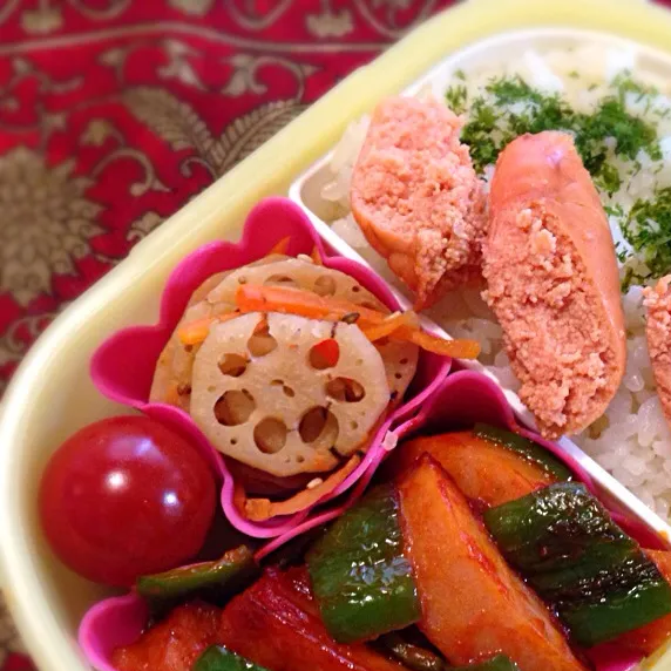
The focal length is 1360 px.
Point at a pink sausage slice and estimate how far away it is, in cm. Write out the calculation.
Location: (555, 282)
Endpoints: (534, 136), (576, 432)
Apparent size = √((576 - 534)² + (432 - 136)²) = 299 px
Actual size ≈ 4.8 cm
Depth = focal length × actual size / apparent size = 1360 × 4.8 / 299 = 21.8 cm
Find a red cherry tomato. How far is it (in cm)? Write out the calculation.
Location: (126, 499)
Endpoints: (43, 522), (212, 475)
Apparent size = √((212 - 43)² + (522 - 475)²) = 175 px
Actual size ≈ 2.7 cm
Depth = focal length × actual size / apparent size = 1360 × 2.7 / 175 = 21.0 cm
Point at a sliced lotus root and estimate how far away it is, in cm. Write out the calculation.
Location: (275, 273)
Endpoints: (174, 334), (385, 311)
Apparent size = √((385 - 174)² + (334 - 311)²) = 212 px
Actual size ≈ 3.5 cm
Depth = focal length × actual size / apparent size = 1360 × 3.5 / 212 = 22.5 cm
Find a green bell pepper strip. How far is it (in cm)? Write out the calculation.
Location: (580, 563)
Endpoints: (509, 502), (652, 619)
Apparent size = √((652 - 509)² + (619 - 502)²) = 185 px
Actual size ≈ 2.8 cm
Depth = focal length × actual size / apparent size = 1360 × 2.8 / 185 = 20.6 cm
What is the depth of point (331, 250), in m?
0.233
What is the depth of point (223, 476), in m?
0.220
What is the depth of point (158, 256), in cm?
23.1
